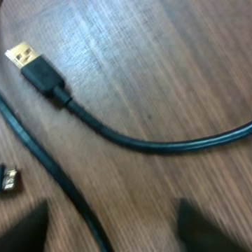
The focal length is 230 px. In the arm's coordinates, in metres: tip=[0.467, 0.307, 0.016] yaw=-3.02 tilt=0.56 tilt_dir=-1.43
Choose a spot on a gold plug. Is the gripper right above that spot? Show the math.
Gold plug: pixel (24, 54)
Going straight down, the gripper lands at: (117, 197)
Offset right in the picture ≈ -0.051 m
Offset up in the picture ≈ 0.078 m
Picture right, in the arm's axes = (cos(yaw), sin(yaw)) = (cos(-3.02), sin(-3.02)) = (-0.993, -0.121)
Picture up, in the arm's axes = (-sin(yaw), cos(yaw)) = (0.121, -0.993)
Move = offset right × picture right + offset up × picture up = -0.051 × (-0.993, -0.121) + 0.078 × (0.121, -0.993) = (0.060, -0.071) m
New position = tip + move = (0.467, 0.307) + (0.060, -0.071) = (0.527, 0.236) m
Length of the move = √(0.060² + (-0.071)²) = 0.093 m
Lined up (within 0.02 m)? 0.093 ≥ 0.02, so no
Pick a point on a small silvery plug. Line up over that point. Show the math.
Small silvery plug: pixel (0, 180)
Going straight down, the gripper lands at: (117, 197)
Offset right in the picture ≈ -0.059 m
Offset up in the picture ≈ 0.009 m
Picture right, in the arm's axes = (cos(yaw), sin(yaw)) = (cos(-3.02), sin(-3.02)) = (-0.993, -0.121)
Picture up, in the arm's axes = (-sin(yaw), cos(yaw)) = (0.121, -0.993)
Move = offset right × picture right + offset up × picture up = -0.059 × (-0.993, -0.121) + 0.009 × (0.121, -0.993) = (0.060, -0.002) m
New position = tip + move = (0.467, 0.307) + (0.060, -0.002) = (0.527, 0.305) m
Length of the move = √(0.060² + (-0.002)²) = 0.060 m
Lined up already (within 0.02 m)? 0.060 ≥ 0.02, so no
